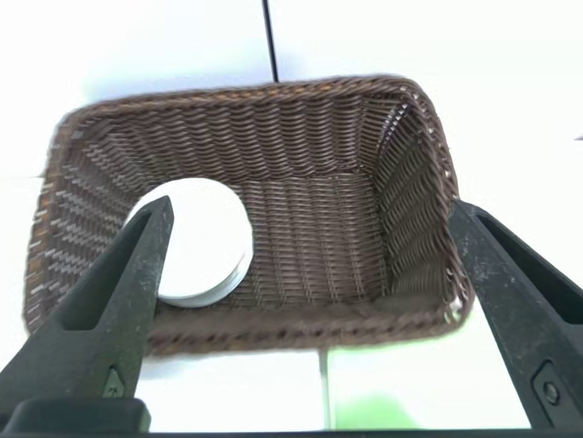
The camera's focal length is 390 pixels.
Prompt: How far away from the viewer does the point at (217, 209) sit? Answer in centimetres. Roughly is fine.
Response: 34 cm

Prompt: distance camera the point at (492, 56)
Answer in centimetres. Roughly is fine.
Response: 30 cm

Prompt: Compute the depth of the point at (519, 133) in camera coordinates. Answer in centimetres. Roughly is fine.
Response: 38 cm

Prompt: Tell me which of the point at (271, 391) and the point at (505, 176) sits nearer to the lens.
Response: the point at (271, 391)

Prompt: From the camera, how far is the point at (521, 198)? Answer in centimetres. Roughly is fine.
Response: 37 cm

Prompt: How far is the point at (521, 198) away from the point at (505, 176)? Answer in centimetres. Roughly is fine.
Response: 3 cm

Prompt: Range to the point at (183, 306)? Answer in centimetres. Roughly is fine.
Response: 33 cm

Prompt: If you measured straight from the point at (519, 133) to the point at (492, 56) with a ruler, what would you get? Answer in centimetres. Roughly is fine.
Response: 12 cm

